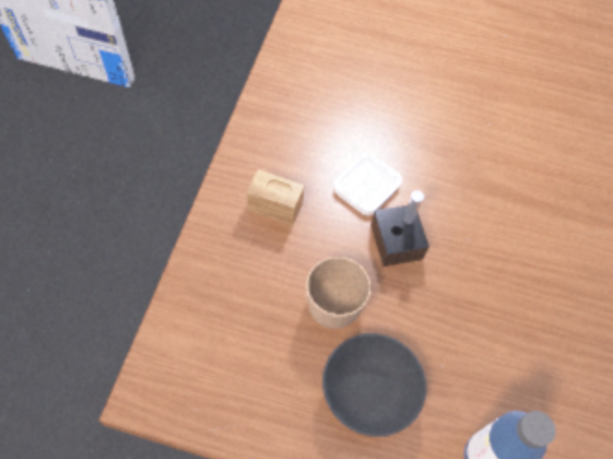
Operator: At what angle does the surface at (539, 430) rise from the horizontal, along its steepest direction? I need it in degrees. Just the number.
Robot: 0
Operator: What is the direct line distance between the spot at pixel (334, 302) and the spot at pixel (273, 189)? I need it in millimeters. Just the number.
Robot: 158
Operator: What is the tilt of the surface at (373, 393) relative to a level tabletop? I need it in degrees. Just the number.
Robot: 0
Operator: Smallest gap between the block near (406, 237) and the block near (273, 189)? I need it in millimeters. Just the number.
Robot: 91
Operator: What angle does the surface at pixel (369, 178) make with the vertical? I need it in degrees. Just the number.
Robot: 90
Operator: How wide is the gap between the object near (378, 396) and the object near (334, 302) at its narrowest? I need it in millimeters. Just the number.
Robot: 19
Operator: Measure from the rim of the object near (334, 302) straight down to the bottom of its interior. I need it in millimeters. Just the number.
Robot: 51
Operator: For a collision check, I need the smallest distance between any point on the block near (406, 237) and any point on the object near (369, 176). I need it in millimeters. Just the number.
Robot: 14
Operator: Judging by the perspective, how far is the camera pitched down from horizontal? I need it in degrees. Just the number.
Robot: 61
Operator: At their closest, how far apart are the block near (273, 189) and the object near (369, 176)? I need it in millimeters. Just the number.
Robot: 47
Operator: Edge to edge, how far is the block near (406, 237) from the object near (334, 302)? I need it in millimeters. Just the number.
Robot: 44
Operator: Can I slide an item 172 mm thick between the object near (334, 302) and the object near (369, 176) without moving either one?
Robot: no
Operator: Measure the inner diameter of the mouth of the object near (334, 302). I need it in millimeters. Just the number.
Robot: 69
